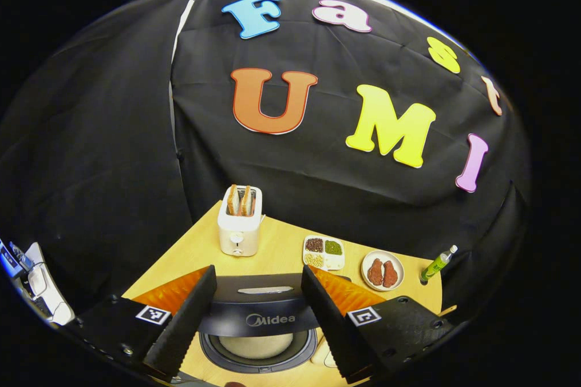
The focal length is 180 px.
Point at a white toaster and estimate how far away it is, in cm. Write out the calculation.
Pixel: (237, 226)
Edge pixels: (218, 216), (260, 224)
Span in the image = sqrt((260 - 218)^2 + (224 - 216)^2) = 43 px
Physical span ≈ 11.0 cm
Distance from the camera = focal length * physical span / span in the image = 180 * 11.0 / 43 = 46.0 cm
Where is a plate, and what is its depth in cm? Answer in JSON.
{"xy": [380, 255], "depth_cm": 53.0}
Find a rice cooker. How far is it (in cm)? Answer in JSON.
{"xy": [258, 325], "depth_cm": 11.9}
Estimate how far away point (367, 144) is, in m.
0.561
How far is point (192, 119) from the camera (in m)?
0.672
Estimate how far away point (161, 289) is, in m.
0.096
